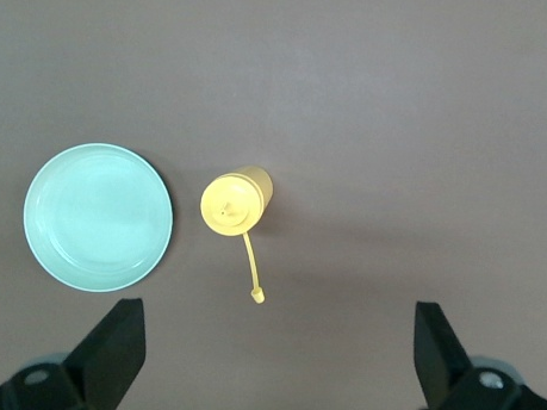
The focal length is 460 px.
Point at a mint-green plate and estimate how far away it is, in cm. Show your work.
Location: (98, 217)
Opposite edges: (24, 217), (172, 217)
Apparent size = 172 - 24 = 148 px
Physical size ≈ 19.7 cm
Depth = focal length * physical size / apparent size = 460 * 19.7 / 148 = 61.2 cm
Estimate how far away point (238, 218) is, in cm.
46.7
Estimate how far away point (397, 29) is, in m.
0.633
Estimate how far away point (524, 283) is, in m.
0.640
